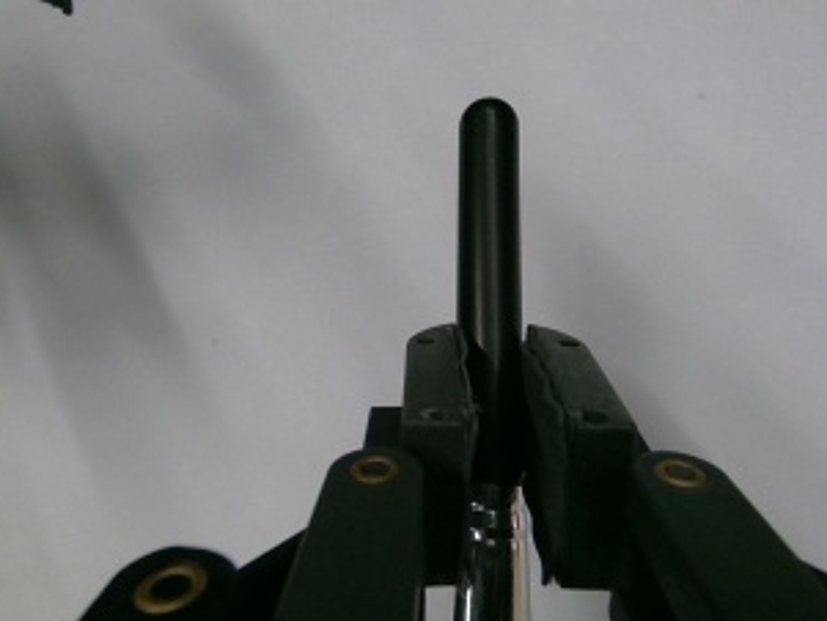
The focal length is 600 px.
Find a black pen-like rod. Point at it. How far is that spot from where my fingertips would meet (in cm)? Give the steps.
Where the fingertips would meet: pixel (477, 364), depth ≈ 11.2 cm
Black pen-like rod: pixel (484, 295), depth ≈ 8.9 cm
Ahead = object depth - fingertip depth = 8.9 - 11.2 = -2.3 cm
Right of the fingertips ≈ -0.1 cm
Down from the fingertips ≈ -1.2 cm
Distance = √(ahead² + right² + down²) = √((-2.3)² + (-0.1)² + (-1.2)²) = 2.6 cm
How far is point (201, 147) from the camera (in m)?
0.217
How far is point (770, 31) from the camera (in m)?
0.202
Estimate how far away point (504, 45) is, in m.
0.216
